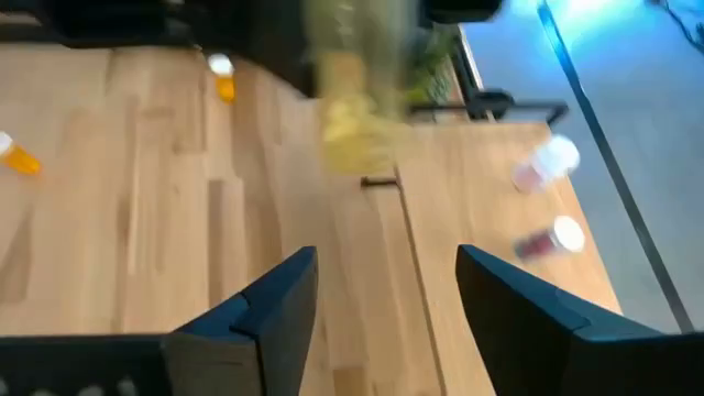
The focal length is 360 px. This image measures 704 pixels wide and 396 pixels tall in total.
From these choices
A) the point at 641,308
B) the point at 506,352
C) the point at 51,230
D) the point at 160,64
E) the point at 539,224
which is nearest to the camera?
the point at 506,352

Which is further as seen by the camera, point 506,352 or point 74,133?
point 74,133

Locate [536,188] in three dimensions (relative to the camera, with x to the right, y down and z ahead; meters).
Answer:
(0.183, -0.011, 0.367)

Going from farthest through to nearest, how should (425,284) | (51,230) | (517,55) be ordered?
(517,55) > (51,230) > (425,284)

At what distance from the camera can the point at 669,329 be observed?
1.499 meters

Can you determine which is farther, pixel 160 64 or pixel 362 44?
pixel 160 64

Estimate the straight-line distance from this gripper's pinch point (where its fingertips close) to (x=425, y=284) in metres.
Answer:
0.221

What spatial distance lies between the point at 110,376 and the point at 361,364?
1.384 feet

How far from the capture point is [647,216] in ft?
5.611

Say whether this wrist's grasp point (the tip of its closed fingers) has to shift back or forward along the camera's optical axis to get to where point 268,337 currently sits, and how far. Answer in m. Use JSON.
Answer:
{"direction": "back", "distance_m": 0.046}

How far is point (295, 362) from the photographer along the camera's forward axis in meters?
0.081

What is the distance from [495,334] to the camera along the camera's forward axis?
8.2cm

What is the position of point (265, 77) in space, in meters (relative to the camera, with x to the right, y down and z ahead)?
(-0.142, -0.185, 0.541)

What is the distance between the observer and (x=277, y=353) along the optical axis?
0.224 ft

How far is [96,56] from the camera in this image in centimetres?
49.8

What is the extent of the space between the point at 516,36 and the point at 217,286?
219.1 cm

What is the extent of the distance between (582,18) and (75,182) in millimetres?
2743

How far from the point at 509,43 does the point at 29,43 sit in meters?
2.102

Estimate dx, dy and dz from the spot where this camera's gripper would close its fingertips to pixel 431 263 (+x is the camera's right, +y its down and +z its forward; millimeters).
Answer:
(56, 40, 217)

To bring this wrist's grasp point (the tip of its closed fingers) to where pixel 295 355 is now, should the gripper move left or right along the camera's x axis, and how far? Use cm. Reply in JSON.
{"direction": "left", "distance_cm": 2.5}

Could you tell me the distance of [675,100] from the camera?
2075 mm

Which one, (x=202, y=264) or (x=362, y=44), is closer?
(x=362, y=44)

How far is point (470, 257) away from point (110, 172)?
488 millimetres

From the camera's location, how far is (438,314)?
0.309m

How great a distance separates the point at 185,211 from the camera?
44.2 centimetres

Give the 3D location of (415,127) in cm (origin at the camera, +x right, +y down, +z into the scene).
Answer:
(5.9, -7.6, 37.8)

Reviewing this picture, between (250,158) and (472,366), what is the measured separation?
365 millimetres
